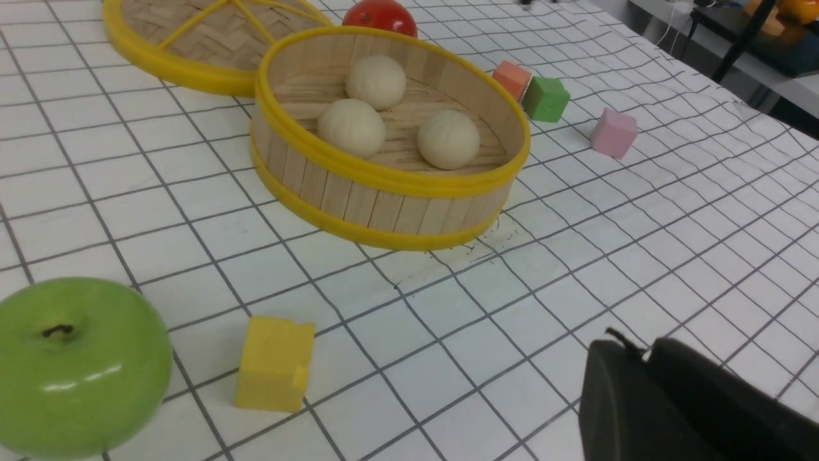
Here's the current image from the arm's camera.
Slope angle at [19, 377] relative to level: 35°
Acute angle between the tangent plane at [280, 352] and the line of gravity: 89°
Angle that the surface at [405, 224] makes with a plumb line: 3°
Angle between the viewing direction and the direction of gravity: 51°
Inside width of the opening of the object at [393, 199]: 8.4 in
